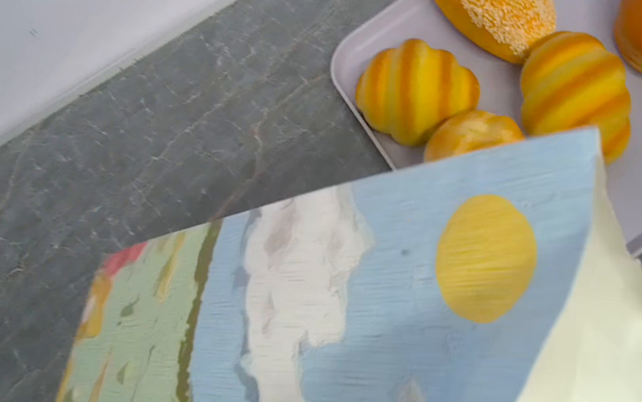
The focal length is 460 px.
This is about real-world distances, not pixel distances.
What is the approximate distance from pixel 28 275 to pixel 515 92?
426 millimetres

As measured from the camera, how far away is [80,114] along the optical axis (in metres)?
0.50

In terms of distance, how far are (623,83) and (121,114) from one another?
0.42 meters

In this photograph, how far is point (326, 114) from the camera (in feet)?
1.31

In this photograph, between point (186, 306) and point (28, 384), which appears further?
point (28, 384)

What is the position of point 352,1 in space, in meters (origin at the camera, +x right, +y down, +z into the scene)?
(0.034, -0.164, 0.441)

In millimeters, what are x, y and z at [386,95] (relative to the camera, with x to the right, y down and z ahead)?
(49, -69, 337)

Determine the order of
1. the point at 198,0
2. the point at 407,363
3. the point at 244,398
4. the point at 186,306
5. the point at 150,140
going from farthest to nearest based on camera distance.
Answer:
the point at 198,0 → the point at 150,140 → the point at 186,306 → the point at 244,398 → the point at 407,363

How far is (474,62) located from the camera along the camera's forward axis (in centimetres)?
36.4

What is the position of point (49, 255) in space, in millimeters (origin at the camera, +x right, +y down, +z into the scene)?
(-224, 48, 440)

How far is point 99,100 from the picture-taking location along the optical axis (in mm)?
496

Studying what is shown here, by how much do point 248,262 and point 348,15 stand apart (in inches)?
11.97

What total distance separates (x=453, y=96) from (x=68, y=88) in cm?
38.4

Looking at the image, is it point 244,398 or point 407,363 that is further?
point 244,398

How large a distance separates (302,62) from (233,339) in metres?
0.30

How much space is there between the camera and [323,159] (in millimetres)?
383

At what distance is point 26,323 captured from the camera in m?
0.42

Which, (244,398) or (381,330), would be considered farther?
(244,398)

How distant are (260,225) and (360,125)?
0.19 m

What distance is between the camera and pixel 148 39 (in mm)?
509

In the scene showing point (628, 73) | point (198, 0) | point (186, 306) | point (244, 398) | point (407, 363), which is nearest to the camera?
point (407, 363)

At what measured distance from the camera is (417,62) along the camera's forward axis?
0.33m

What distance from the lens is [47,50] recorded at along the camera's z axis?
507 millimetres
